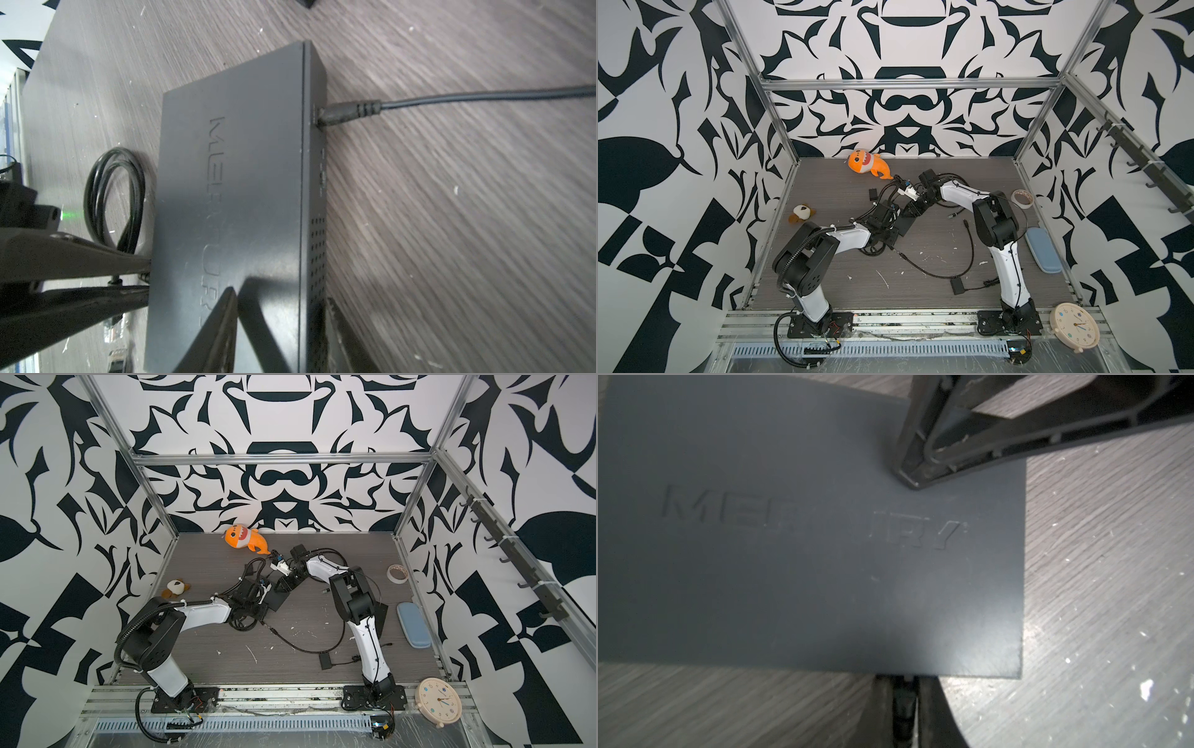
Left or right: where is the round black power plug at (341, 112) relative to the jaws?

Right

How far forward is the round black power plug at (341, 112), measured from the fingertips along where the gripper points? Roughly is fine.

3 cm

